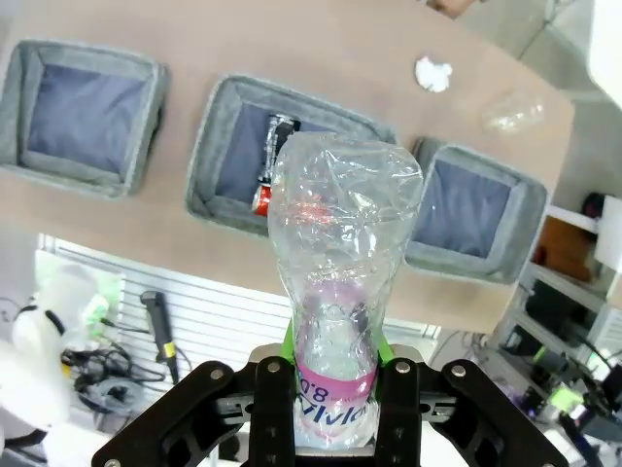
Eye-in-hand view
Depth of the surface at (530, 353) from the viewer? ~171.6 centimetres
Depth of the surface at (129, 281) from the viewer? ~72.3 centimetres
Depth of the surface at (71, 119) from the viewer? ~47.7 centimetres
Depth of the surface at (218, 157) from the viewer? ~54.1 centimetres
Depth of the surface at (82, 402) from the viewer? ~78.3 centimetres
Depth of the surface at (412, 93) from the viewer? ~56.9 centimetres
